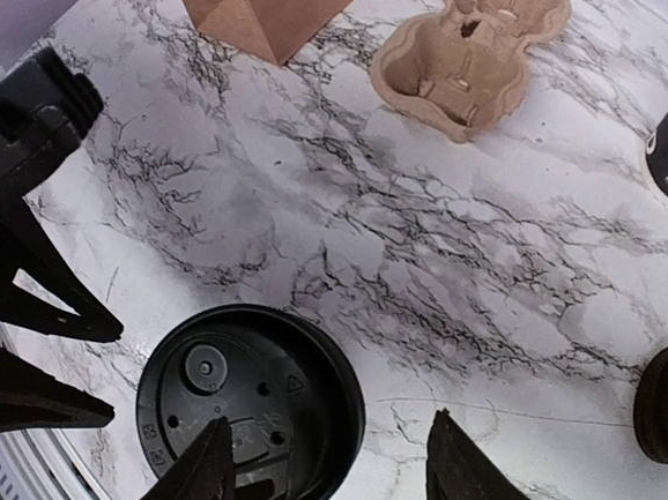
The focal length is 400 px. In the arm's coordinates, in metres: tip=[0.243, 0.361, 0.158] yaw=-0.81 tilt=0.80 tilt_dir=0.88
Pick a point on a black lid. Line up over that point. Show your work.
Black lid: pixel (254, 366)
Spot straight below the gripper: (339, 425)
Offset right in the image ≈ -0.028 m
Offset up in the image ≈ 0.020 m
Image right, in the arm's axes = (cos(yaw), sin(yaw)) = (cos(-0.81), sin(-0.81)) = (0.689, -0.724)
Image up, in the arm's axes = (-sin(yaw), cos(yaw)) = (0.724, 0.689)
Move = offset right × image right + offset up × image up = -0.028 × (0.689, -0.724) + 0.020 × (0.724, 0.689) = (-0.005, 0.034) m
New position = tip + move = (0.243, 0.361) + (-0.005, 0.034) = (0.238, 0.395) m
Distance to move = √((-0.005)² + 0.034²) = 0.034 m
Lined up to begin with (within 0.02 m)? 0.034 ≥ 0.02, so no
